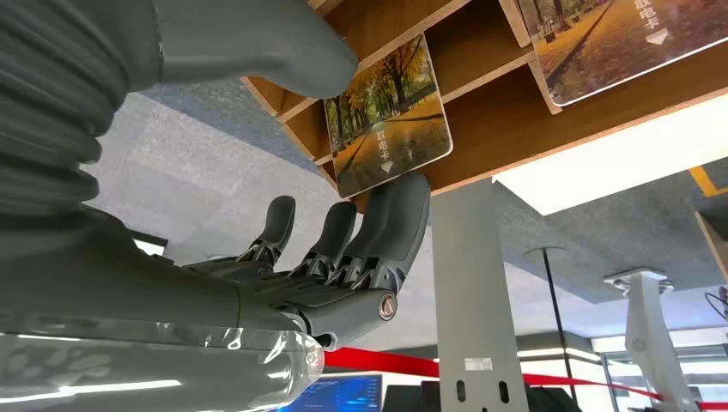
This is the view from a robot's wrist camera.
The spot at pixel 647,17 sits 86mm from the camera.
